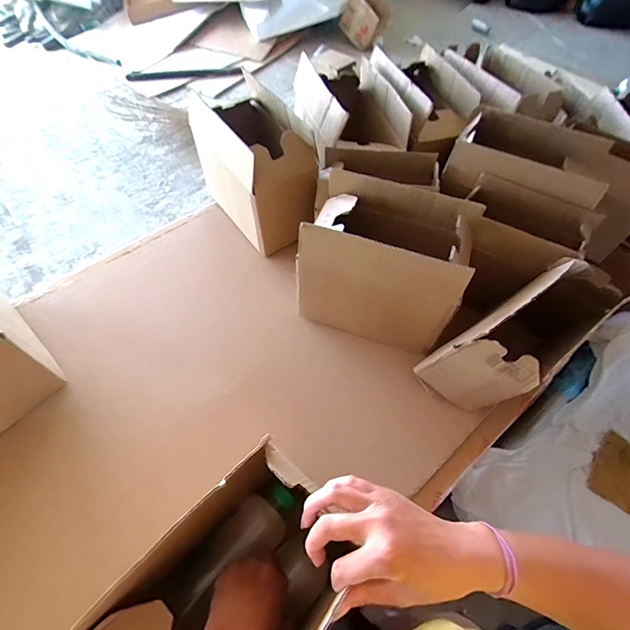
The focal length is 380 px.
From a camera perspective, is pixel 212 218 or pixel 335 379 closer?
pixel 335 379

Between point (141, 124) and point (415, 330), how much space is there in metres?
2.218

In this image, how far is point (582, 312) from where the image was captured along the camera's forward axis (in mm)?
560

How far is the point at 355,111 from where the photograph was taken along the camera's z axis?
82.1 cm

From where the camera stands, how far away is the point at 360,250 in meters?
0.482

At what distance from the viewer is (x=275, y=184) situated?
0.632 metres

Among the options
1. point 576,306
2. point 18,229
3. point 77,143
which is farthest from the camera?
point 77,143

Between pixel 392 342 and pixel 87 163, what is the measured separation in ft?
6.986

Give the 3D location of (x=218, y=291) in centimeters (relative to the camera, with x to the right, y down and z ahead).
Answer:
(-18.0, -4.4, 70.3)

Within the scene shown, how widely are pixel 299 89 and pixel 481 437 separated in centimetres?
70.1

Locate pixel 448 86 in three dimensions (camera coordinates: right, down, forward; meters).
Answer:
(0.257, -0.439, 0.726)

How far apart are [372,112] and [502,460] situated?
784mm

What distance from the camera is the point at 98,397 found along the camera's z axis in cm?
61.1

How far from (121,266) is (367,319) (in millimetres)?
471

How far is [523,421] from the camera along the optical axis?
32.60 inches

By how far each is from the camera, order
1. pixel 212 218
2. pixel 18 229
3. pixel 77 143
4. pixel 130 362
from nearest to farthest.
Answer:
pixel 130 362
pixel 212 218
pixel 18 229
pixel 77 143

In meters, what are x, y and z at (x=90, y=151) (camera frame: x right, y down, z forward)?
(-1.241, -0.905, 2.085)

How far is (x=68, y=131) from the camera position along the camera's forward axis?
2153mm

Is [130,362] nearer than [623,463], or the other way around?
[130,362]

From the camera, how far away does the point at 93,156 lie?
2.067 m

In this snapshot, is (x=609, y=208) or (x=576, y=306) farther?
(x=609, y=208)

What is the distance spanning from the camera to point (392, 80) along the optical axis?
672mm

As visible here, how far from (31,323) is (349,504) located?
24.25 inches
